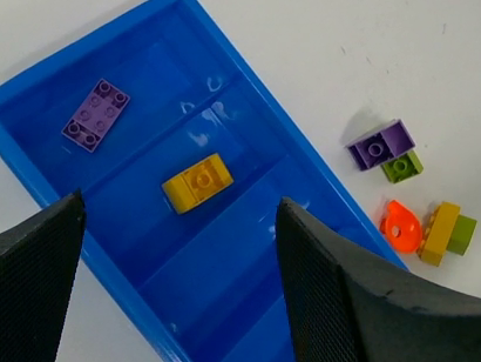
> If the image were flipped only top to bottom, which side of the lime green lego at [406, 166] would the yellow lego at [201, 181] be on, left or right?
left
> If the lime green lego at [406, 166] were pulled directly toward the purple lego at [96, 115], would it move to the right or left in the image?
left
> If a left-to-right scan line sweeps across the photo, does it pass the gripper after or before the purple lego at [96, 115]?
after
